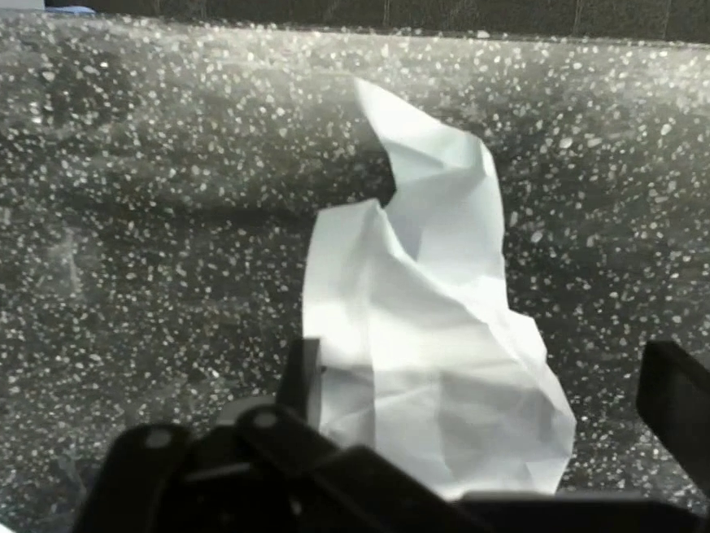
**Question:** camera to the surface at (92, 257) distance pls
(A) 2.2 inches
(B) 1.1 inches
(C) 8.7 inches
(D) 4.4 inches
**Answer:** (C)

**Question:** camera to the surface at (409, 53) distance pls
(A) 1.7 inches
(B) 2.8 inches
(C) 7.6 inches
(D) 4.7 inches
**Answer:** (C)

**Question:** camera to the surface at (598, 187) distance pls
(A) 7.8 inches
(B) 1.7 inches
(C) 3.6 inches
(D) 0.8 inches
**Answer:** (A)

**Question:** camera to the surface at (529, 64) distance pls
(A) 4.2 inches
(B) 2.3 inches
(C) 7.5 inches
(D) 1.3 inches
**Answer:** (C)

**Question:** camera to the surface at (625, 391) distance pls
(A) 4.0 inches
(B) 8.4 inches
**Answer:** (B)

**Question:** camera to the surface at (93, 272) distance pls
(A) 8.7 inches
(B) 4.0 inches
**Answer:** (A)

